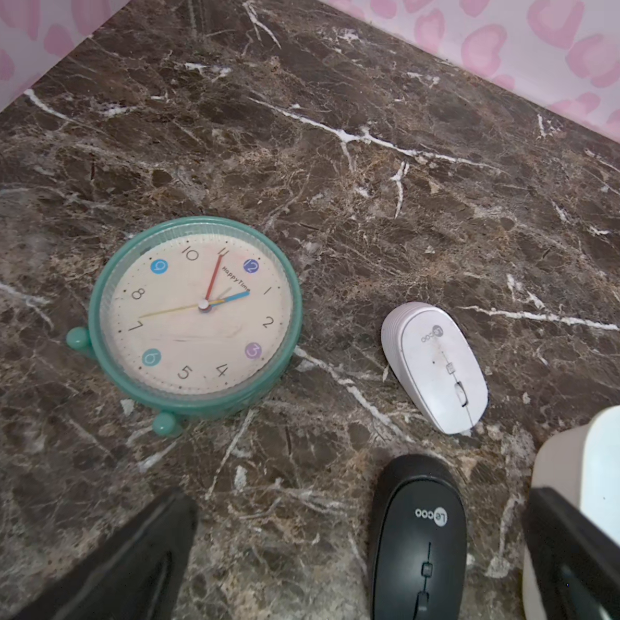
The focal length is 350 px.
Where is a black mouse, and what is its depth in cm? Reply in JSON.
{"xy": [416, 536], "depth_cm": 20.3}
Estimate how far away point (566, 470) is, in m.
0.221
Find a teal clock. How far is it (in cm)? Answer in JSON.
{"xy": [194, 319], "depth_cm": 22.2}
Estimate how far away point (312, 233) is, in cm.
30.4
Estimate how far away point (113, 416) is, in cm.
21.6
